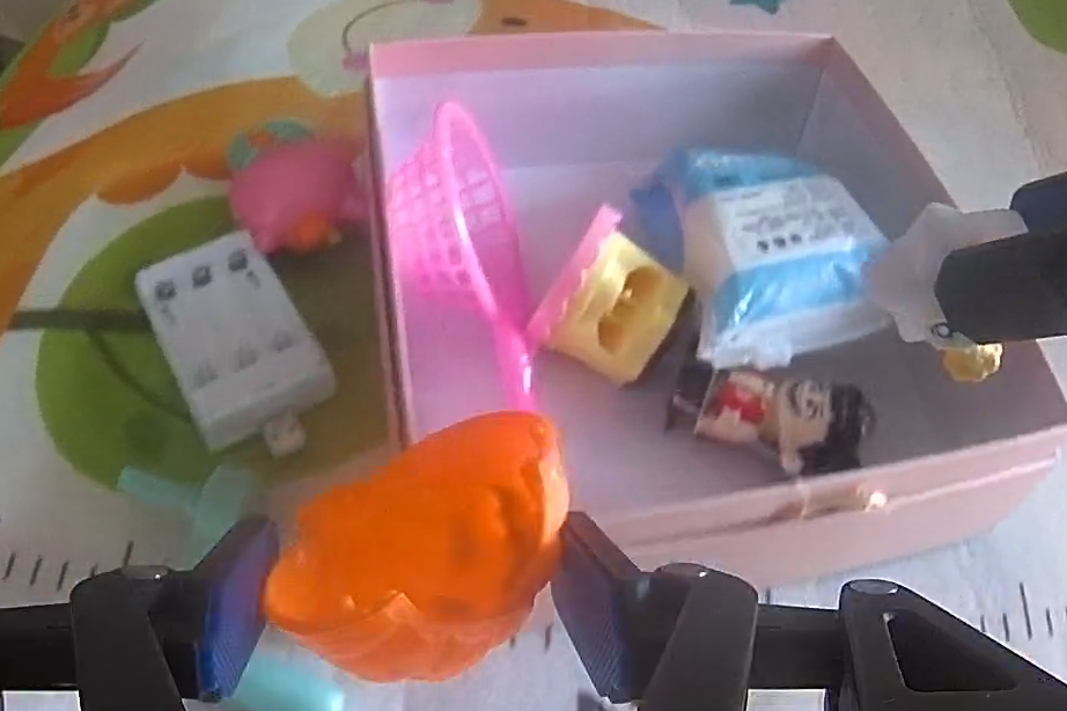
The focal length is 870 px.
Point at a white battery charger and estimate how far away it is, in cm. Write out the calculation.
Position in the image: (233, 335)
Edges: (172, 370), (299, 312)
Apparent size = sqrt((299 - 172)**2 + (370 - 312)**2) = 140 px
Physical size ~ 4.9 cm
Distance = focal length * physical size / apparent size = 870 * 4.9 / 140 = 30.4 cm
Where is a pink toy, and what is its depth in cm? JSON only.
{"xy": [291, 190], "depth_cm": 31.8}
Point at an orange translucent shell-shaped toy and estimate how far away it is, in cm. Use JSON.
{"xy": [429, 543], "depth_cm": 12.9}
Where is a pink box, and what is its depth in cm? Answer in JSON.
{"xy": [811, 520], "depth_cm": 20.6}
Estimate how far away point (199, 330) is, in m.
0.297
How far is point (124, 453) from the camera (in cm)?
28.1
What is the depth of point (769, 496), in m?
0.193
